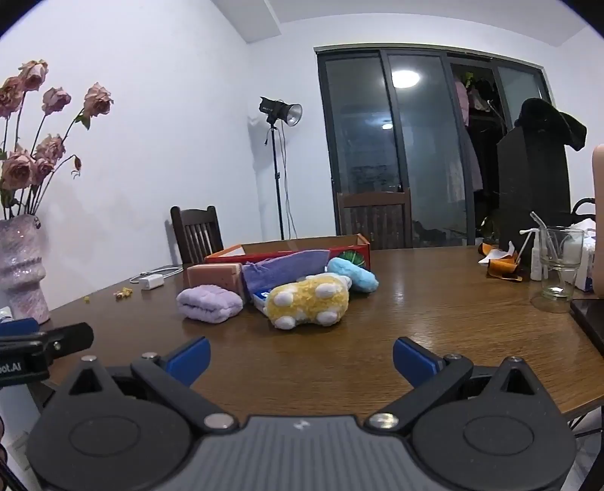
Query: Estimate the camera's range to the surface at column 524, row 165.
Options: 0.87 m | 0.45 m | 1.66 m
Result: 0.45 m
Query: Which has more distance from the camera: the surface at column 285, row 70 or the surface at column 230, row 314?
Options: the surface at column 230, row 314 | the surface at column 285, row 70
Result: the surface at column 285, row 70
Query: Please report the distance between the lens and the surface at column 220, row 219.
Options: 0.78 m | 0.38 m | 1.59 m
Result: 1.59 m
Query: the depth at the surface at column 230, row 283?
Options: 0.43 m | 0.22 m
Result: 0.43 m
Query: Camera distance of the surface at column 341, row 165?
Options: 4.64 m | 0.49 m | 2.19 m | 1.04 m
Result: 2.19 m
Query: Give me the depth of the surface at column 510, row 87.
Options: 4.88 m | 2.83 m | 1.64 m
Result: 1.64 m
